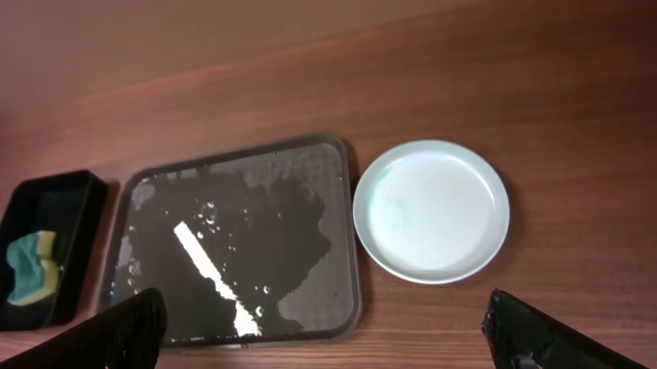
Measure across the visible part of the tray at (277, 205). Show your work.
True size ≈ 29.3 cm
Opposite edges: (215, 155), (233, 343)
Size in pixels = √((233 - 215)² + (343 - 155)²) = 189 px
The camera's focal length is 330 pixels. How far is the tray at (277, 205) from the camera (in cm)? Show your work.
Depth = focal length × true size / size in pixels = 330 × 29.3 / 189 = 51.2 cm
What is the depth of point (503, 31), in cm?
52.4
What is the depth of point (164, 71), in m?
0.686
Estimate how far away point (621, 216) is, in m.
0.377
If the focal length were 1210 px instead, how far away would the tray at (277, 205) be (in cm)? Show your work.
Depth = focal length × true size / size in pixels = 1210 × 29.3 / 189 = 187.6 cm
